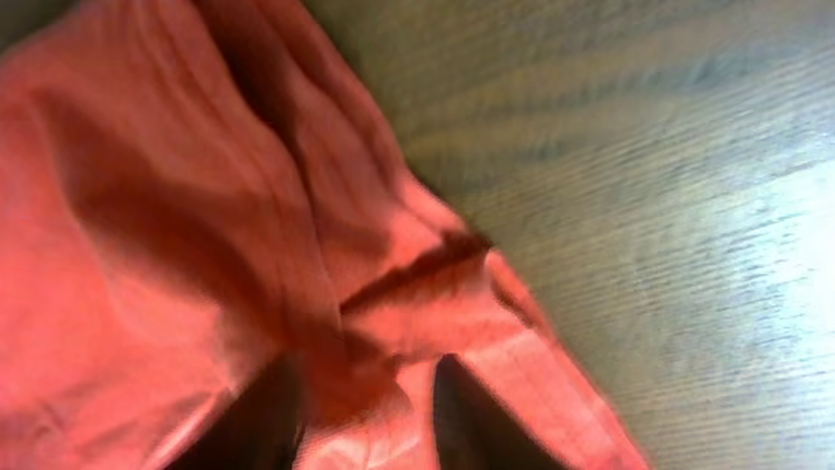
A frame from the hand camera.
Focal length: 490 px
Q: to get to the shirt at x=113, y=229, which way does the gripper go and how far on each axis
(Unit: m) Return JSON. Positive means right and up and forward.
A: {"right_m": -0.069, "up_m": 0.008, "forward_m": 0.045}
